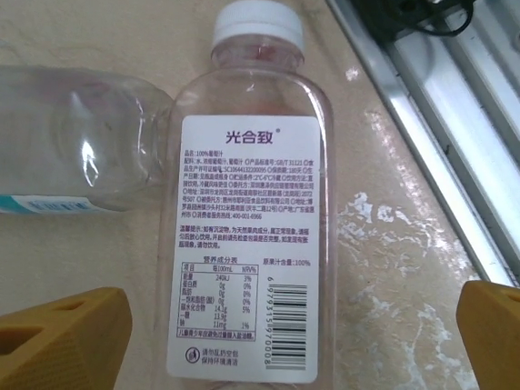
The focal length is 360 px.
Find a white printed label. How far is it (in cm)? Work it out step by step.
Position in the image: (245, 310)
Edges: (175, 245), (319, 250)
Size in pixels = sqrt((319 - 175)^2 + (250 - 245)^2) = 144 px
Physical size ≈ 5.2 cm
Depth = focal length * physical size / size in pixels = 360 * 5.2 / 144 = 13.0 cm
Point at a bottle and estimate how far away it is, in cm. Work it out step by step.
Position in the image: (84, 131)
Edges: (86, 69), (86, 212)
Size in pixels = 212 - 69 = 143 px
Physical size ≈ 5.4 cm
Depth = focal length * physical size / size in pixels = 360 * 5.4 / 143 = 13.6 cm
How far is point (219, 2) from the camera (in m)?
0.189
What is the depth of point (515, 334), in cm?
7.1
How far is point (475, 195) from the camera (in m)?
0.166
